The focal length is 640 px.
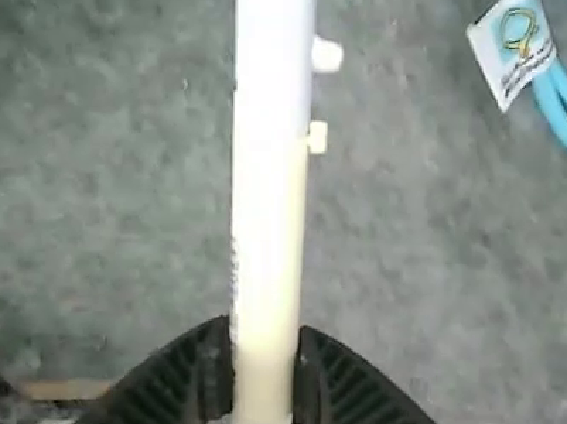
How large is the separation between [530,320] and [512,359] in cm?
1.8

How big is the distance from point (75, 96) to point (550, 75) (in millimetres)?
153

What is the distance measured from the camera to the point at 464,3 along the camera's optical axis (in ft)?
0.66

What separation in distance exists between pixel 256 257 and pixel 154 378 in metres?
0.03

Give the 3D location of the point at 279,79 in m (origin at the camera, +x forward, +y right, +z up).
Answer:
(0.102, -0.001, 0.021)

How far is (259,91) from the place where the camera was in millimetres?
103

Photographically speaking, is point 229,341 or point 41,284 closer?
point 229,341

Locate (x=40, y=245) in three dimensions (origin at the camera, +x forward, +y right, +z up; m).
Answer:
(0.227, -0.085, -0.012)

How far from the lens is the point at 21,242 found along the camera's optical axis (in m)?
0.23

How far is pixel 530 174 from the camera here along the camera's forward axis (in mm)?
217

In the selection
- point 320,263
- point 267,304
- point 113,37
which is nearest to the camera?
point 267,304

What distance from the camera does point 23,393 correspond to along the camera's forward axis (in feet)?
0.81

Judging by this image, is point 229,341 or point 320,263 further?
point 320,263

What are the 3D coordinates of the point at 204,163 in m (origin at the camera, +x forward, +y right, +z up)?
(0.217, -0.027, 0.016)

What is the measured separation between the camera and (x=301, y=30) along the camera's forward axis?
0.10 meters

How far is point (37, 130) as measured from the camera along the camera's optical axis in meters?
0.21

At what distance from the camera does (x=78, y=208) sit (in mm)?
223

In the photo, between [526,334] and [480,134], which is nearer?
[480,134]

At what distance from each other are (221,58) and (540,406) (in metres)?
0.18

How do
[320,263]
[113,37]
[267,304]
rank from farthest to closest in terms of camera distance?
[320,263] → [113,37] → [267,304]

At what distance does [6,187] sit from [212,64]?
8.2 cm

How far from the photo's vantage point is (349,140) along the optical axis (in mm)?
214

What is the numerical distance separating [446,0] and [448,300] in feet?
0.34
